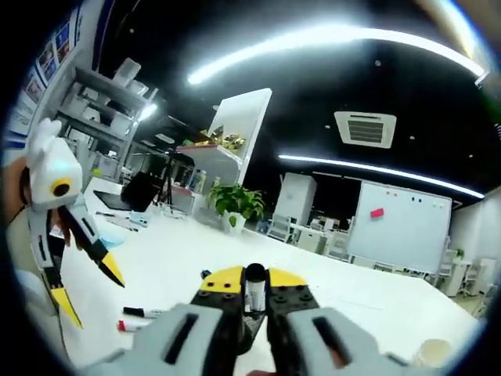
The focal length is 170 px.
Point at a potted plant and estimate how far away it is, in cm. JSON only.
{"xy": [237, 203], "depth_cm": 92.3}
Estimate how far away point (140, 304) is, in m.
0.161
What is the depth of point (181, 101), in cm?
313.0
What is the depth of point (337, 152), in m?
3.431
